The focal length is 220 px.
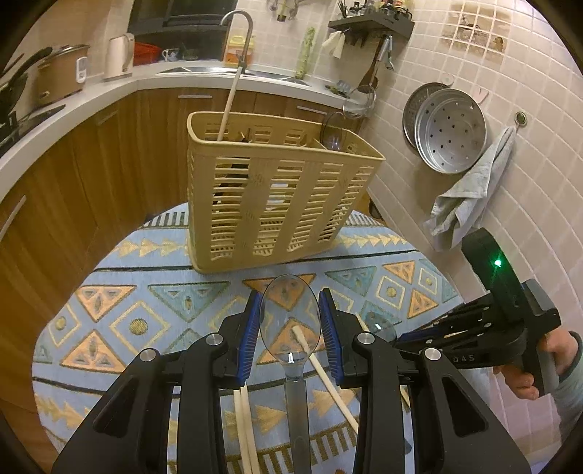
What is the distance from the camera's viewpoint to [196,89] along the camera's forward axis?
67.6 centimetres

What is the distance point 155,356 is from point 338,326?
74 mm

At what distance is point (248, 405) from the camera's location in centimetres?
14.9

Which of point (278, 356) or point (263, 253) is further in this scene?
point (263, 253)

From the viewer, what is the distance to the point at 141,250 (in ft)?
0.708

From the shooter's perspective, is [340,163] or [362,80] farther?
[362,80]

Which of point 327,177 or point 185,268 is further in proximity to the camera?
point 185,268

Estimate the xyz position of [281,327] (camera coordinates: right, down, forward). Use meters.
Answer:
(-0.006, 0.047, 0.118)

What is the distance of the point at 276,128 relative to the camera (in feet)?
0.679

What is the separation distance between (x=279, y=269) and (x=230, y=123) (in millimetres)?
167

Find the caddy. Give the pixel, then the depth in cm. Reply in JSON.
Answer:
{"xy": [277, 189], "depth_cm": 17.9}

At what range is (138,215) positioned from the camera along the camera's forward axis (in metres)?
0.930

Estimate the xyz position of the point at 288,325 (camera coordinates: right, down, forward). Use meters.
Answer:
(-0.002, 0.046, 0.118)

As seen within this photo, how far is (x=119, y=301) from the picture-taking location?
0.556 feet

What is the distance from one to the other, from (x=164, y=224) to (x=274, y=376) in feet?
0.709

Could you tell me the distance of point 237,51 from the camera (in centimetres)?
91.0

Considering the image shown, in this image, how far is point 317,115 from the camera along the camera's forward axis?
88.3cm

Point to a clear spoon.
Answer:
(290, 321)

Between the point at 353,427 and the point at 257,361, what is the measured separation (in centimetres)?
11.5
